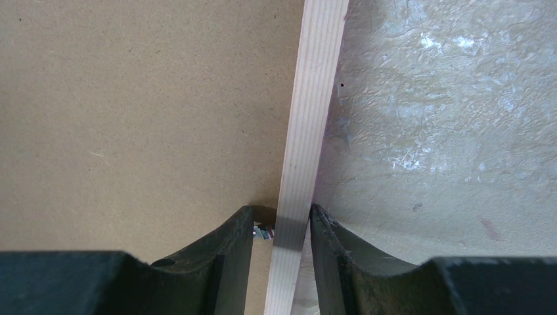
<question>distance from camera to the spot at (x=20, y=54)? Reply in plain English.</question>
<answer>Roughly 5.8 in.</answer>
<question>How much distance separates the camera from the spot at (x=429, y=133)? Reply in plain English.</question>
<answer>Estimated at 5.0 in.</answer>
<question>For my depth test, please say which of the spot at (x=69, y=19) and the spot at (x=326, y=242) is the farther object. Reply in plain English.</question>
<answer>The spot at (x=69, y=19) is more distant.</answer>
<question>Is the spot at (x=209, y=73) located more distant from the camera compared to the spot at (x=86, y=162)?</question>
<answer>no</answer>
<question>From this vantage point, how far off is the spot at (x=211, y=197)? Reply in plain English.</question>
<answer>6.4 in, roughly.</answer>
